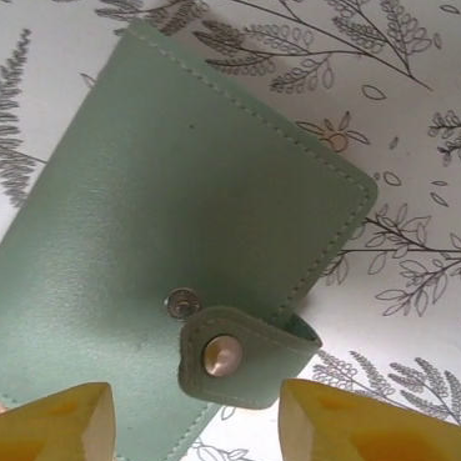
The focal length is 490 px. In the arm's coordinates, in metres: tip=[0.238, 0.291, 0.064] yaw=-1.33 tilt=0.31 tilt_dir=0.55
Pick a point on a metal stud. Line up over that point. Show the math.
Metal stud: at (184, 304)
Where the gripper would land: (202, 367)
Gap right in the image ≈ -0.005 m
Gap up in the image ≈ 0.009 m
Image right, in the arm's axes = (cos(yaw), sin(yaw)) = (cos(-1.33), sin(-1.33)) = (0.238, -0.971)
Image up, in the arm's axes = (-sin(yaw), cos(yaw)) = (0.971, 0.238)
Move = gap right · image right + gap up · image up = -0.005 · (0.238, -0.971) + 0.009 · (0.971, 0.238) = (0.008, 0.007) m
New position = tip + move = (0.238, 0.291) + (0.008, 0.007) = (0.246, 0.298) m
Length of the move = √(0.008² + 0.007²) = 0.011 m
Lined up to begin with (within 0.02 m)? 0.011 < 0.02, so yes
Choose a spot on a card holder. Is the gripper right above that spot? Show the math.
Card holder: at (164, 231)
Where the gripper would land: (202, 367)
Gap right in the image ≈ -0.010 m
Gap up in the image ≈ 0.028 m
Image right, in the arm's axes = (cos(yaw), sin(yaw)) = (cos(-1.33), sin(-1.33)) = (0.238, -0.971)
Image up, in the arm's axes = (-sin(yaw), cos(yaw)) = (0.971, 0.238)
Move = gap right · image right + gap up · image up = -0.010 · (0.238, -0.971) + 0.028 · (0.971, 0.238) = (0.025, 0.016) m
New position = tip + move = (0.238, 0.291) + (0.025, 0.016) = (0.263, 0.307) m
Length of the move = √(0.025² + 0.016²) = 0.030 m
Lined up (within 0.02 m)? 0.030 ≥ 0.02, so no
